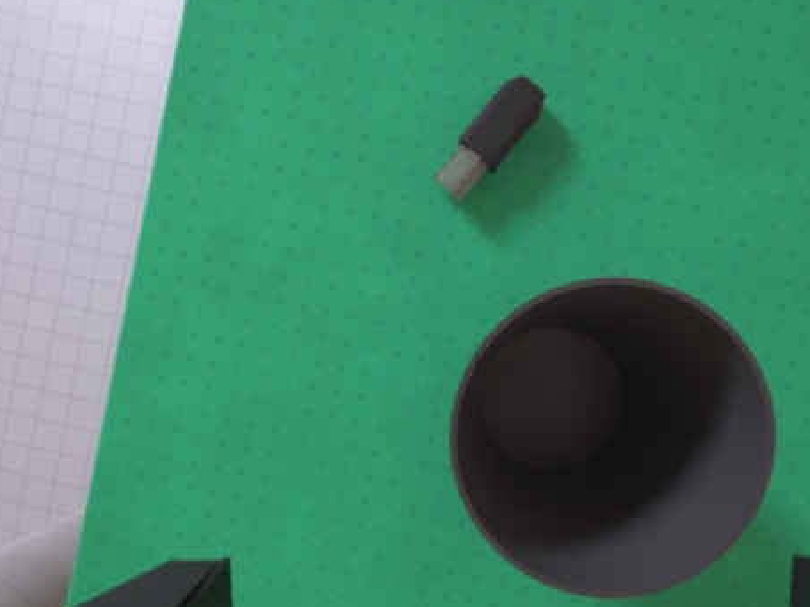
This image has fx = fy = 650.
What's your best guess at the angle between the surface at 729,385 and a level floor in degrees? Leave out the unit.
84
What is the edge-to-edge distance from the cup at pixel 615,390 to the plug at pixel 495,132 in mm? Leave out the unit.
49
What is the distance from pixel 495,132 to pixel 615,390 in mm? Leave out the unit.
99
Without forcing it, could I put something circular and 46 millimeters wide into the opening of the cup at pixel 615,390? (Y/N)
Y
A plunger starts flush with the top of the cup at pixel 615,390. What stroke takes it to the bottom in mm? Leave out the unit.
86
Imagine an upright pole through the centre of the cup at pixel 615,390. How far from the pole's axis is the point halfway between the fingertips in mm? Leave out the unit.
32
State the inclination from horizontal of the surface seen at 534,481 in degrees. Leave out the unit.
83
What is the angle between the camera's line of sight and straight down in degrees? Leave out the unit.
4
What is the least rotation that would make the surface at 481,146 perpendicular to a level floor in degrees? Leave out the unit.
88
